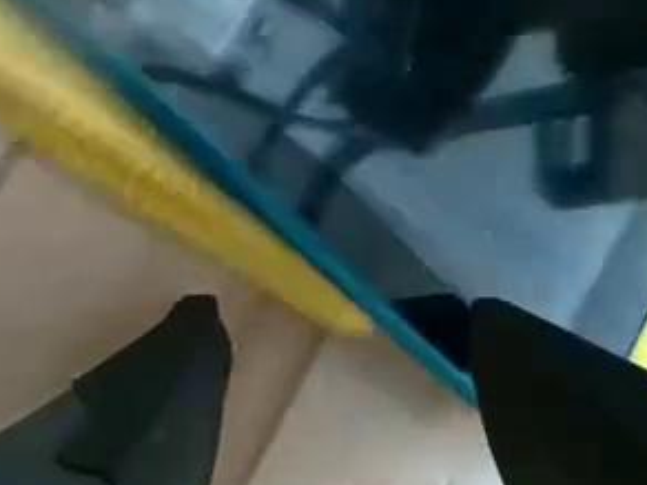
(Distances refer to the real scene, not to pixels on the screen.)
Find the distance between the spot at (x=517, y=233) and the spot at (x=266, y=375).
about 4.9 cm
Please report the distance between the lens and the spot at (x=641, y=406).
about 7.2 cm
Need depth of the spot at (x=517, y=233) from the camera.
about 12.2 cm
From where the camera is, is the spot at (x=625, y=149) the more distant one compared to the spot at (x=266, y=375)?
yes
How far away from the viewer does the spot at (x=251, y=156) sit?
about 9.7 cm
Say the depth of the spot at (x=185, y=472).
about 8.2 cm
